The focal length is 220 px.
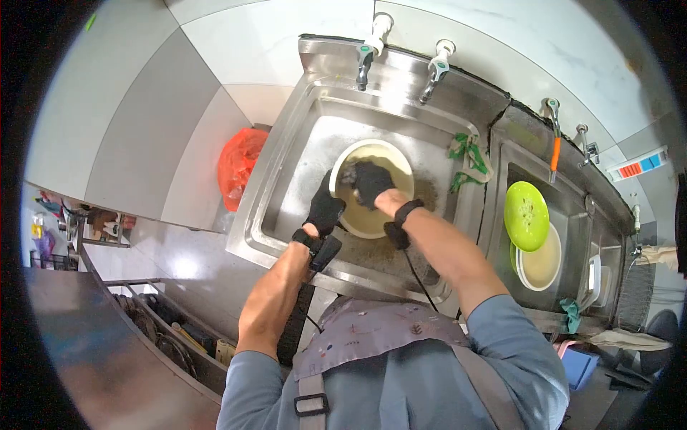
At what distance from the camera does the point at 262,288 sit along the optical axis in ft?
1.14

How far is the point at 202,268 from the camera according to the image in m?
1.45

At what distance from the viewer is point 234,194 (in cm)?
85.1

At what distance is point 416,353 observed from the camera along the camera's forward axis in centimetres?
22.0

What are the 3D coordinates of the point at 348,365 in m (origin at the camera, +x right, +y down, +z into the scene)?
(-0.011, 0.169, 0.222)

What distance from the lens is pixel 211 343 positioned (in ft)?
3.66

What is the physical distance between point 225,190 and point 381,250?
75.4 cm

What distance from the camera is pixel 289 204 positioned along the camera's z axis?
2.013ft

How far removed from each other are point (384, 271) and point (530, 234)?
49.7 cm

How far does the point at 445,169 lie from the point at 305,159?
1.395ft

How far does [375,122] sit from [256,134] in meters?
0.65

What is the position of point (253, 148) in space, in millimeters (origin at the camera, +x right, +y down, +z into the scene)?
(-460, -323, 855)

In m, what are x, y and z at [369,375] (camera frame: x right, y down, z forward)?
(0.013, 0.174, 0.207)

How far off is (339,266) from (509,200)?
543 mm

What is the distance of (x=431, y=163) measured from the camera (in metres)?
0.64

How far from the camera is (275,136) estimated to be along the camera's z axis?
20.70 inches

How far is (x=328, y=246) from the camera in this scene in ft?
1.35

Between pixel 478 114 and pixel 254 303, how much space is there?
0.75 metres
